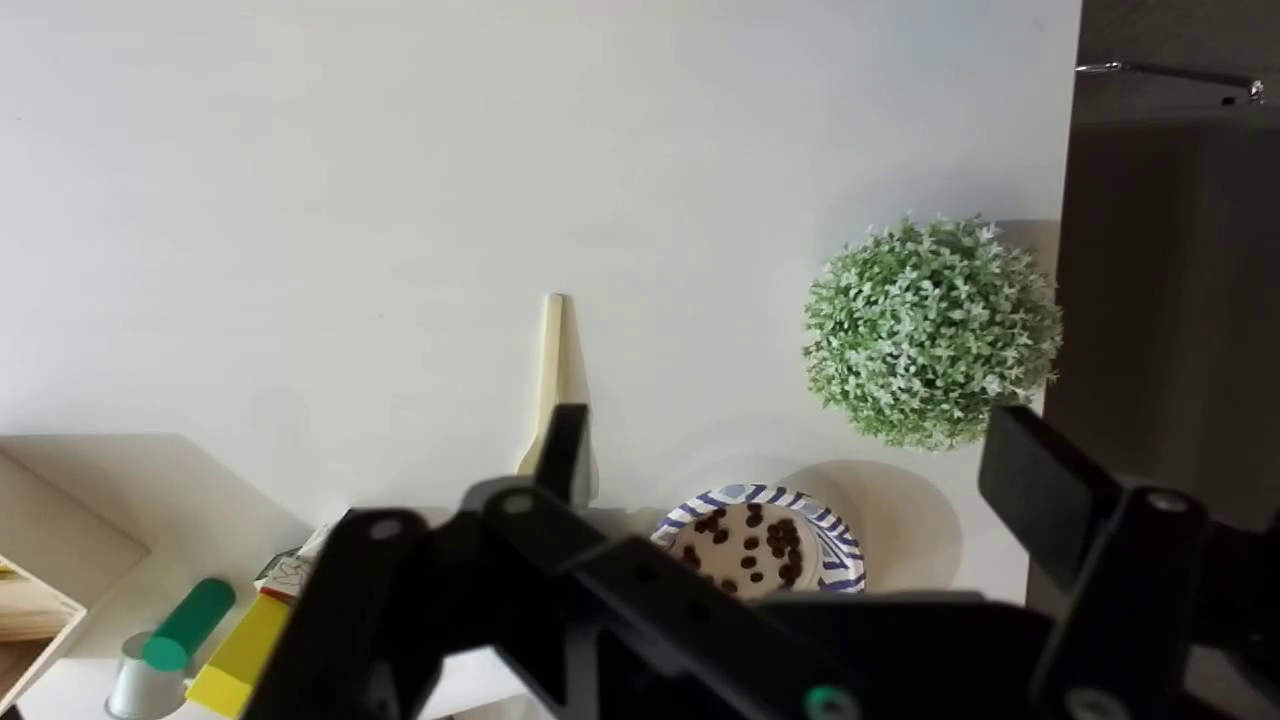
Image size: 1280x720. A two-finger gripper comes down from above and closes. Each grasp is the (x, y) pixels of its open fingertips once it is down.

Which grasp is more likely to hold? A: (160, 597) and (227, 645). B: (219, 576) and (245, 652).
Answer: A

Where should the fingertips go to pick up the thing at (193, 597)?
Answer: [[161, 602], [225, 643]]

